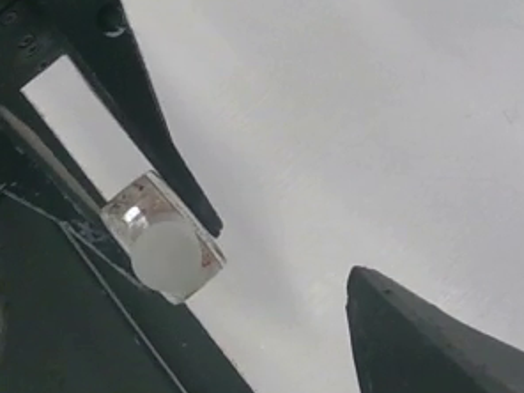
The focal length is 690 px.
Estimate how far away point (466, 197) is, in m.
0.415
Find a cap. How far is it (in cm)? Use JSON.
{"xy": [167, 250], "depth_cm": 19.1}
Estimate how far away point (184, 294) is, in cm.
20.2
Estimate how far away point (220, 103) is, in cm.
46.6
